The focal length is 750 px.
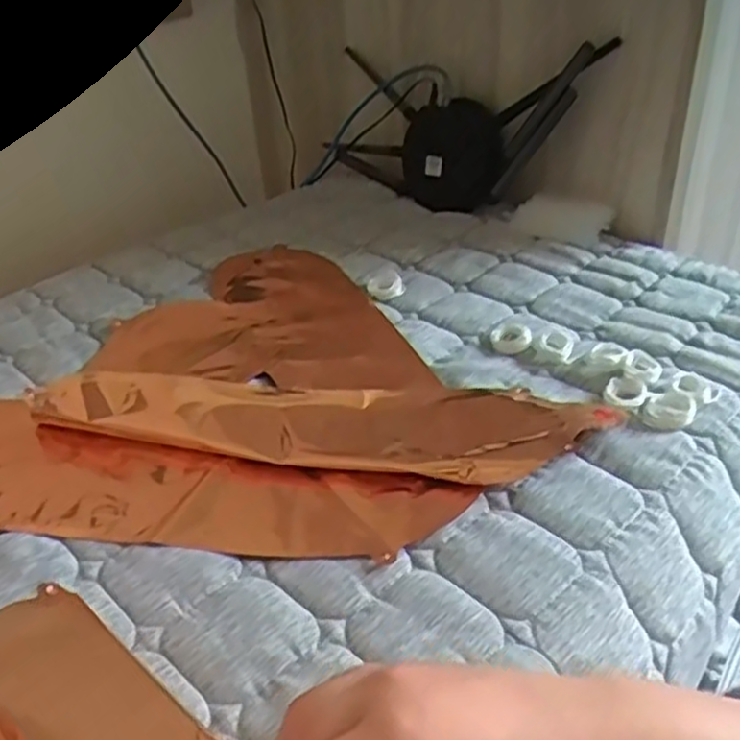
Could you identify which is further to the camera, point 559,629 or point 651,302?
point 651,302

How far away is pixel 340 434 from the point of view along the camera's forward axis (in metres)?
0.490

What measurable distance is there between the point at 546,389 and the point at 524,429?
0.067 metres

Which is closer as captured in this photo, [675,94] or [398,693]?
[398,693]

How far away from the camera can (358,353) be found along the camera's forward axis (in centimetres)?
57.1

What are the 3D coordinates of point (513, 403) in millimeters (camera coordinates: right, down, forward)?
(98, 23, 510)

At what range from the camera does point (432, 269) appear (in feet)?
2.220

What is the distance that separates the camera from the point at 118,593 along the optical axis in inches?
15.91

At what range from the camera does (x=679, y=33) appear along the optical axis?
604 mm

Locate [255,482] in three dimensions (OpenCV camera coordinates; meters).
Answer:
(-0.071, 0.070, 0.464)

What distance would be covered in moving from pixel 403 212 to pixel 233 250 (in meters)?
0.182

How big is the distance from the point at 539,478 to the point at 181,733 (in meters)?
0.244

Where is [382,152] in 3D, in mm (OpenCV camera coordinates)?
(14, -243, 839)

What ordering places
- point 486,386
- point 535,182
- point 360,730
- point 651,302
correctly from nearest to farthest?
1. point 360,730
2. point 486,386
3. point 651,302
4. point 535,182

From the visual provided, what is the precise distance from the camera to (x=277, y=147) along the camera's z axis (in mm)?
991

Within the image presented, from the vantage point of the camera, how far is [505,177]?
726mm

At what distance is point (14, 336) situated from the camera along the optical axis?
627mm

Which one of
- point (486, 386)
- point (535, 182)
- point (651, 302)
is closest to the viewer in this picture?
point (486, 386)

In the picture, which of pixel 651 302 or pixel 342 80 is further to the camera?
pixel 342 80

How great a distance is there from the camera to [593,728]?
0.279 metres

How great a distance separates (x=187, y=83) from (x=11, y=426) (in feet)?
2.158

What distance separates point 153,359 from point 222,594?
244 millimetres

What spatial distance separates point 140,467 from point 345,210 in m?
0.408
